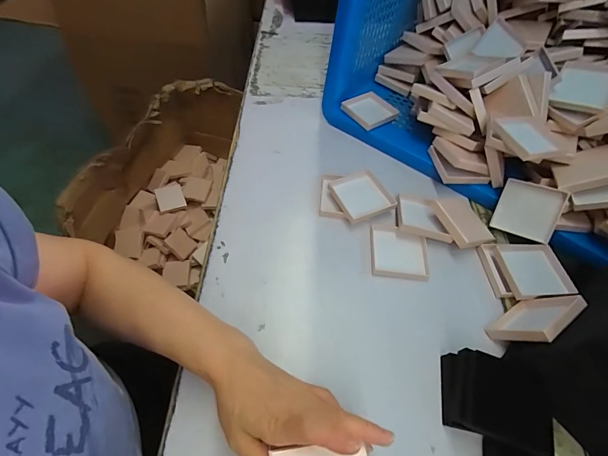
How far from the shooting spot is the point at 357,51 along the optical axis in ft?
1.845

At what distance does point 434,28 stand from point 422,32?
2.7 cm

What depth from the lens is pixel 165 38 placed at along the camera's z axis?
1301mm

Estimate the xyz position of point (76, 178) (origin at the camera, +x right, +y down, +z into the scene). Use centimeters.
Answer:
(-54.6, -11.8, 80.1)

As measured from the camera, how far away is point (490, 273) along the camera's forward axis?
1.478ft

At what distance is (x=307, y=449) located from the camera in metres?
0.266

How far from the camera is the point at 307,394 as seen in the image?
29.8 centimetres

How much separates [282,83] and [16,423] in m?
0.657

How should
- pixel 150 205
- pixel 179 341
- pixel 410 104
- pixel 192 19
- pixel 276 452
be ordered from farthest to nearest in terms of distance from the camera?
1. pixel 192 19
2. pixel 150 205
3. pixel 410 104
4. pixel 179 341
5. pixel 276 452

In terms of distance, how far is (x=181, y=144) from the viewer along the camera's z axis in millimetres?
1211

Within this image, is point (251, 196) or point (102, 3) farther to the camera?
point (102, 3)

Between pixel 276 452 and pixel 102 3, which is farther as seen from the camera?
pixel 102 3

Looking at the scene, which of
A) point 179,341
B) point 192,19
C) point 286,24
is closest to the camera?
point 179,341

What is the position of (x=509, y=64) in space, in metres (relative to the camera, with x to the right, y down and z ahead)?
(0.307, -0.246, 0.501)

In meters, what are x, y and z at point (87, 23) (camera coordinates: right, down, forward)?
(-0.922, -0.870, 1.419)

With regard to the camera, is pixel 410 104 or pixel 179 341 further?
pixel 410 104

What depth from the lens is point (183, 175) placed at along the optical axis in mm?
1099

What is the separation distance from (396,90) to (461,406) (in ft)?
1.817

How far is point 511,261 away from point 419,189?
179 millimetres

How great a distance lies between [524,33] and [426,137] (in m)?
0.293

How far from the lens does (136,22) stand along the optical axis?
1.280 m

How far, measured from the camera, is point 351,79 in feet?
1.935

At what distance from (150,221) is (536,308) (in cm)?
96.4
